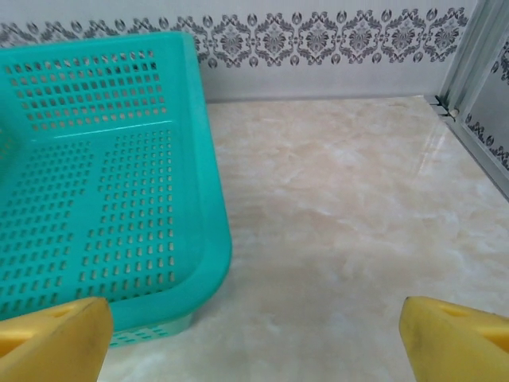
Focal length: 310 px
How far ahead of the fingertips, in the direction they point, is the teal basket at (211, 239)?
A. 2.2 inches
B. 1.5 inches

A.

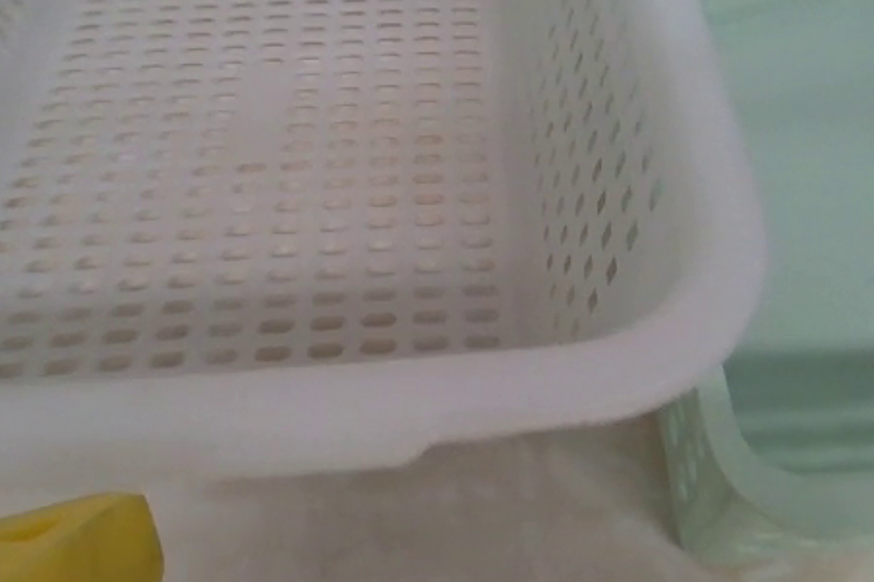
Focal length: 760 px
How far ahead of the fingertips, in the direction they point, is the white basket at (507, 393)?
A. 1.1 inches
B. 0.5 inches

A.

